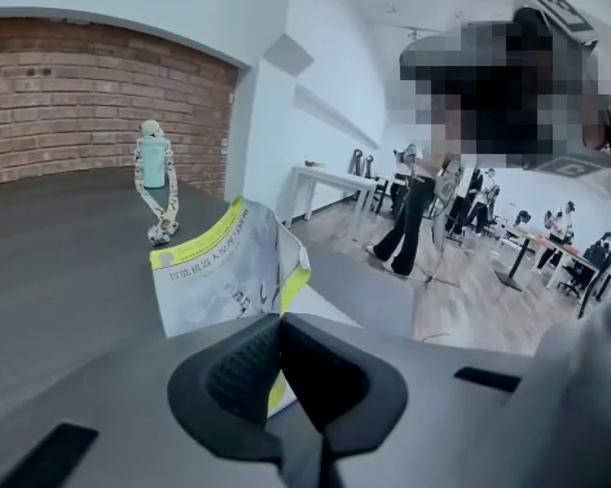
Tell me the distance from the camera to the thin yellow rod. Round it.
I can't find the thin yellow rod in this picture.
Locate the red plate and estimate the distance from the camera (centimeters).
There isn't a red plate in this view.
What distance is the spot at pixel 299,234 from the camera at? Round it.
250 centimeters
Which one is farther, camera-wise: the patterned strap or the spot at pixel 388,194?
the spot at pixel 388,194
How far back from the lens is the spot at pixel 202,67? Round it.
82 centimeters
